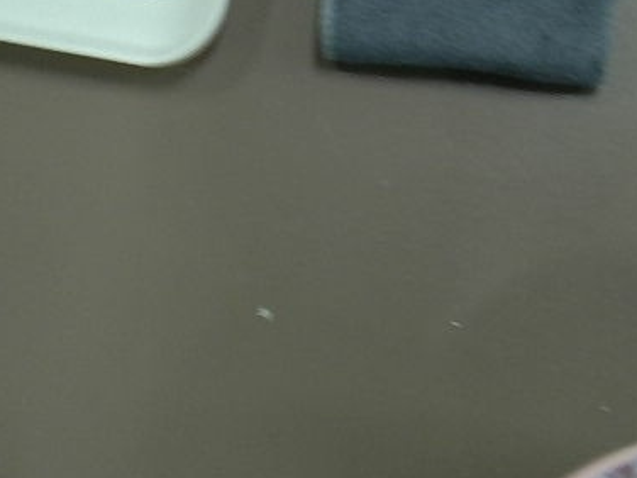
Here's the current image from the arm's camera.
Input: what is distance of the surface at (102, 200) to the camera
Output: around 0.367 m
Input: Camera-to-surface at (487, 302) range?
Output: around 0.337 m
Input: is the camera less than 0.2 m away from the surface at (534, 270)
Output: no
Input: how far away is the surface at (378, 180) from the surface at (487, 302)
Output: around 0.072 m
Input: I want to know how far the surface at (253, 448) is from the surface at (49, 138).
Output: around 0.174 m
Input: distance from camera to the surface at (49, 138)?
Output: around 0.374 m
